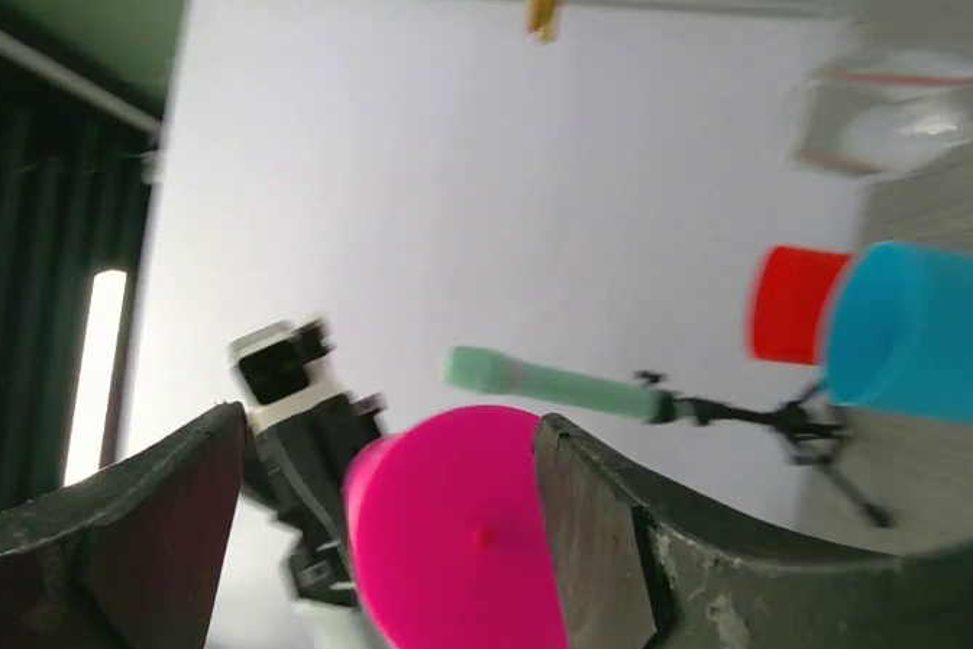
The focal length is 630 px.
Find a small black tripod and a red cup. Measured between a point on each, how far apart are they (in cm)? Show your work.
Small black tripod: pixel (815, 439), depth ≈ 62.3 cm
Red cup: pixel (798, 274), depth ≈ 41.6 cm
Offset across the image ≈ 20.6 cm
Depth offset = 62.3 − 41.6 = 20.7 cm
Distance = √(offset across the image² + depth offset²) = √(20.6² + 20.7²) = 29.2 cm
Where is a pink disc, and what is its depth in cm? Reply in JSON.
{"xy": [452, 564], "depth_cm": 15.8}
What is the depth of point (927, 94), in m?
0.39
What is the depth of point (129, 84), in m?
2.16
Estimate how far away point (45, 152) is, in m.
2.06
